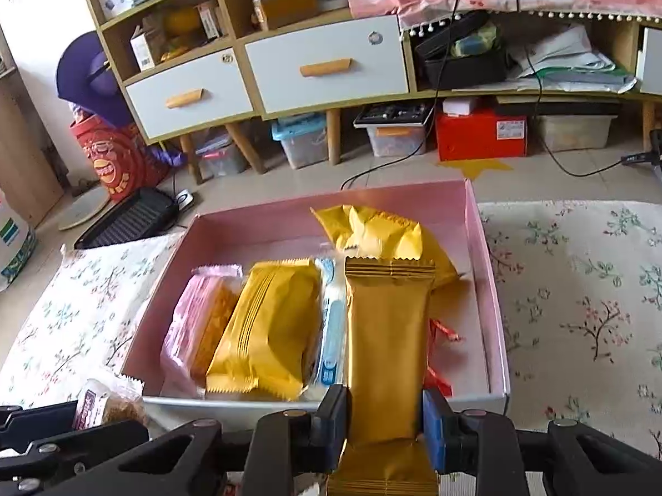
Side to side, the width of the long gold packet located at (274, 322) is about 2 in.
